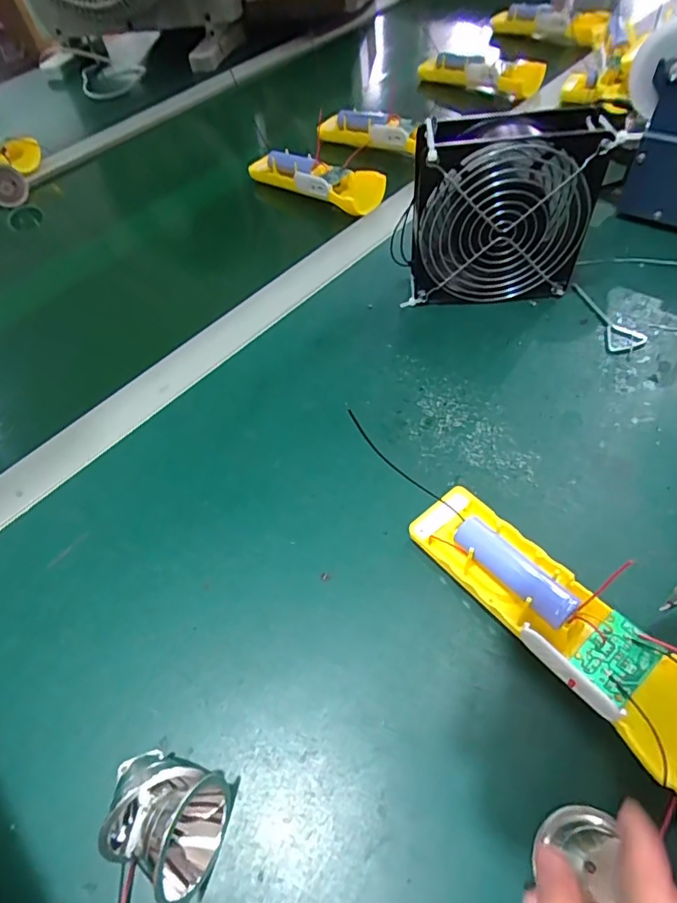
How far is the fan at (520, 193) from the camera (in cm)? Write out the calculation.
Edge pixels: (416, 138), (635, 138)
True size ≈ 16.0 cm
Size in the image = 635 - 416 = 219 px
Focal length ≈ 500 px
Distance = focal length × true size / size in the image = 500 × 16.0 / 219 = 36.5 cm
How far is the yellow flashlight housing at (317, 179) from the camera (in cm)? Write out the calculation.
Edge pixels: (248, 165), (384, 197)
True size ≈ 14.4 cm
Size in the image = √((384 - 248)² + (197 - 165)²) = 140 px
Distance = focal length × true size / size in the image = 500 × 14.4 / 140 = 51.4 cm
